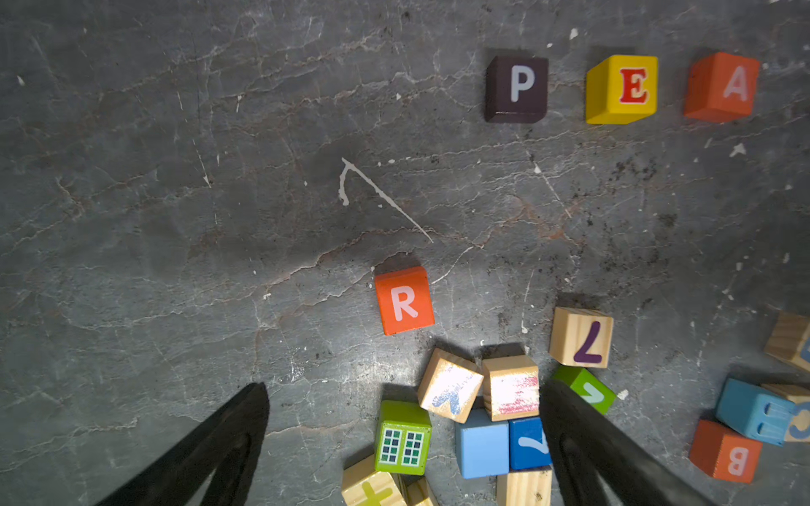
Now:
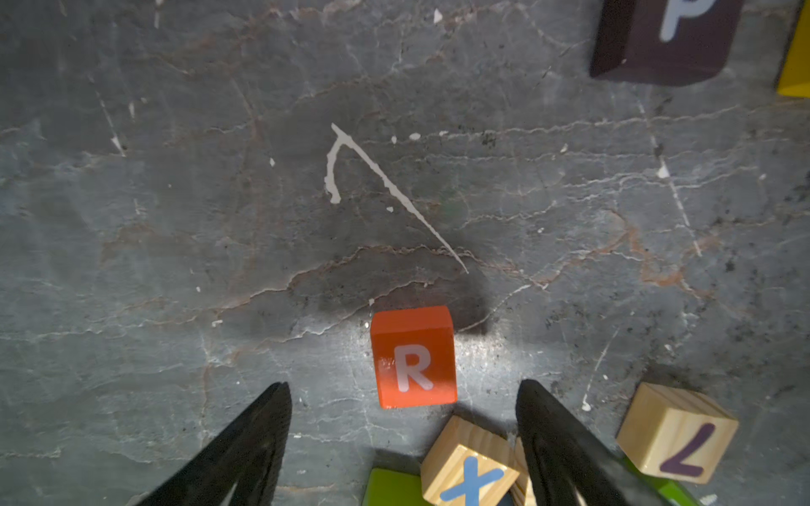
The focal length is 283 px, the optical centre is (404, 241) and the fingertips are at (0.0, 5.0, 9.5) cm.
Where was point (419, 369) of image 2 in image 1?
[407, 303]
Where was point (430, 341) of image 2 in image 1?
[413, 283]
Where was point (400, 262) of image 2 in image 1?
[389, 239]
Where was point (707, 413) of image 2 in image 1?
[594, 315]
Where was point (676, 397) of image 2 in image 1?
[576, 310]
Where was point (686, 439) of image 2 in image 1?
[585, 334]
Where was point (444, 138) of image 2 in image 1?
[409, 160]
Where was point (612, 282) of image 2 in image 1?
[522, 239]
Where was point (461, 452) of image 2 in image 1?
[443, 365]
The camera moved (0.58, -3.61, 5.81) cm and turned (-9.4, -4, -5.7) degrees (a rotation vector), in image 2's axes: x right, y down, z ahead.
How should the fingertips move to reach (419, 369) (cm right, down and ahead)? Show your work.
In image 1: (407, 303)
Lens distortion: small
Without the rotation = (407, 303) rotated by (9.4, 4, 5.7) degrees = (423, 257)
Shift in y = 257 − 369 = -112 px
Pixels from centre = 257 − 241 = 16 px
Depth = (focal length × move down − pixels from centre × move ahead) / shift = (283 × (-3.61) − 16 × 5.81) / (-112) = (-1021.63 − 92.96) / (-112) = -1114.59 / (-112) = 10.0 cm
Right of the camera ≈ 0.5 cm
Down from the camera ≈ 4.2 cm
From the fingertips = (right, down, depth) − fingertips = (0.5, 4.2, 10.0) − (0.0, 5.0, 9.5) = (0.5, -0.8, 0.5) cm
Between the fingers? maybe
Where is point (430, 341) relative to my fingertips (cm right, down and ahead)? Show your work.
In image 1: (413, 283)
Lens distortion: small
Without the rotation = (413, 283) rotated by (9.4, 4, 5.7) degrees = (431, 238)
Shift in y = 238 − 341 = -103 px
Pixels from centre = 238 − 241 = -3 px
Depth = (focal length × move down − pixels from centre × move ahead) / shift = (283 × (-3.61) − (-3) × 5.81) / (-103) = (-1021.63 − (-17.43)) / (-103) = -1004.2 / (-103) = 9.7 cm
Right of the camera ≈ 0.9 cm
Down from the camera ≈ 3.2 cm
From the fingertips = (right, down, depth) − fingertips = (0.9, 3.2, 9.7) − (0.0, 5.0, 9.5) = (0.9, -1.8, 0.2) cm
Between the fingers? maybe
